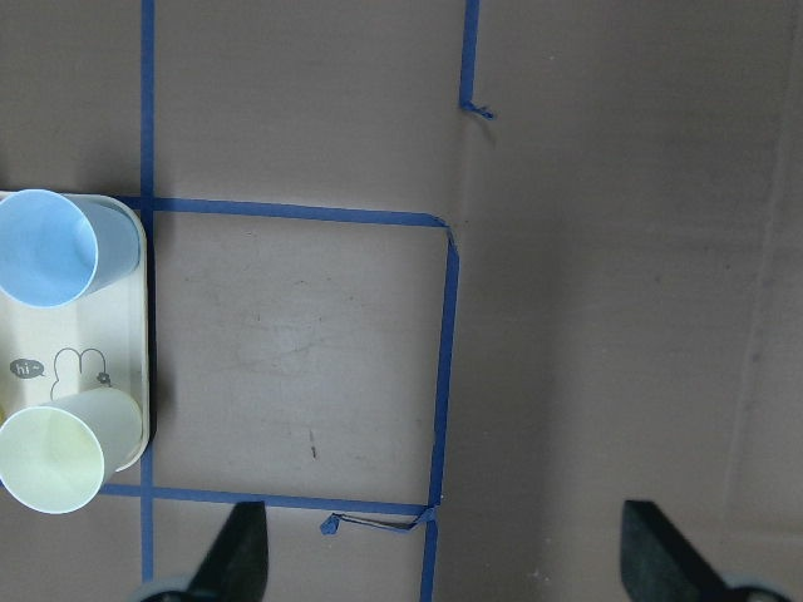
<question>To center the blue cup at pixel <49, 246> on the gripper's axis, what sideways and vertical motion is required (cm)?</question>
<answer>Left: 27.9 cm and up: 6.9 cm</answer>
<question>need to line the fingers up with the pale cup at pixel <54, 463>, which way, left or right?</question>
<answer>Left</answer>
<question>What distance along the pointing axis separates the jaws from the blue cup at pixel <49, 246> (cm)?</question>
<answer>Approx. 28.0 cm</answer>
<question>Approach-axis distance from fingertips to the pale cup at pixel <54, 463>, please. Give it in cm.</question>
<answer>Approx. 27.2 cm</answer>
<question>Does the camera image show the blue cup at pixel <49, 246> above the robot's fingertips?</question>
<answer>Yes</answer>
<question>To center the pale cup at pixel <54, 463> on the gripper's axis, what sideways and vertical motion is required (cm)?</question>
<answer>Left: 28.2 cm and down: 9.6 cm</answer>
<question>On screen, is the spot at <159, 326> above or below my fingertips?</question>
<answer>Above</answer>
